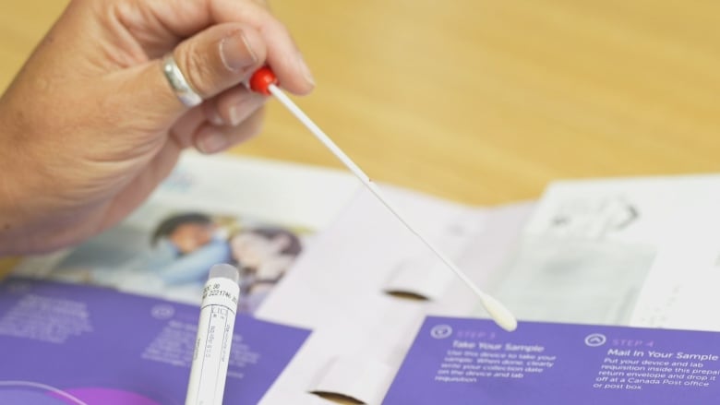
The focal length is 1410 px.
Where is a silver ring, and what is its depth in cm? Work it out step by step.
Pixel: (179, 82)
Endpoints: (163, 58), (194, 106)
Apparent size = sqrt((194 - 163)^2 + (106 - 58)^2) = 57 px
Physical size ≈ 2.0 cm
Distance from the camera = focal length * physical size / apparent size = 1410 * 2.0 / 57 = 49.5 cm
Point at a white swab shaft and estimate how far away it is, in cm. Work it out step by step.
Pixel: (367, 184)
Endpoints: (270, 86), (484, 300)
Apparent size = sqrt((484 - 270)^2 + (300 - 86)^2) = 303 px
Physical size ≈ 10.5 cm
Distance from the camera = focal length * physical size / apparent size = 1410 * 10.5 / 303 = 48.9 cm
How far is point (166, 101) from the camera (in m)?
0.513
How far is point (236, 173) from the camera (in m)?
0.622
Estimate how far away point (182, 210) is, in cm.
59.9
